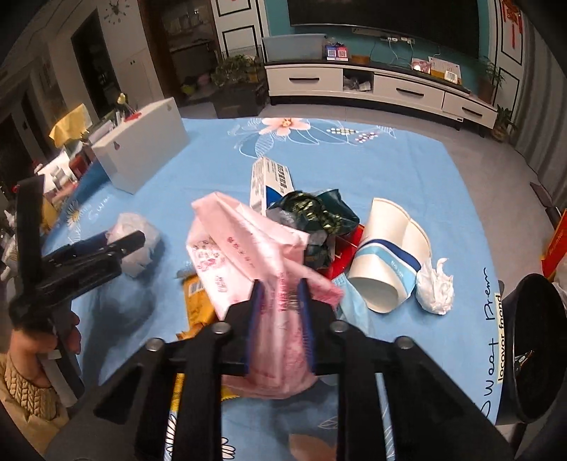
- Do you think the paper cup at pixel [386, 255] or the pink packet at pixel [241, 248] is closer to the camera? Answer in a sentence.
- Between the paper cup at pixel [386, 255] and the pink packet at pixel [241, 248], the one closer to the camera is the pink packet.
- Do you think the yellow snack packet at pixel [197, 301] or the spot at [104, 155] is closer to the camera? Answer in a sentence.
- Between the yellow snack packet at pixel [197, 301] and the spot at [104, 155], the one closer to the camera is the yellow snack packet at pixel [197, 301].
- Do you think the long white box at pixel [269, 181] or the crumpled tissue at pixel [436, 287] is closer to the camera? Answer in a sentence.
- Between the long white box at pixel [269, 181] and the crumpled tissue at pixel [436, 287], the one closer to the camera is the crumpled tissue.
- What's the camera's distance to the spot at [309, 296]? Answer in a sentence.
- The distance from the camera to the spot at [309, 296] is 10 centimetres.
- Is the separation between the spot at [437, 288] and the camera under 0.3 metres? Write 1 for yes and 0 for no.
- 1
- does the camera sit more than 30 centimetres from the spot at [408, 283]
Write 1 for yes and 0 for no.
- 0
